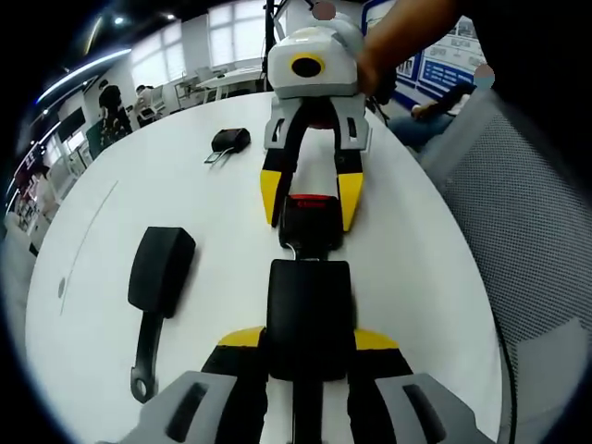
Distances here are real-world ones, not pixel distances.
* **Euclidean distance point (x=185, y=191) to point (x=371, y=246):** 222 mm
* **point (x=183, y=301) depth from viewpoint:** 132 mm
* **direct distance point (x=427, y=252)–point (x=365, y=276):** 70 mm
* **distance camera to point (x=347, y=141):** 151 mm
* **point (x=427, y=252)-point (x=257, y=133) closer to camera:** Point (x=427, y=252)
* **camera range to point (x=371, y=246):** 162 mm
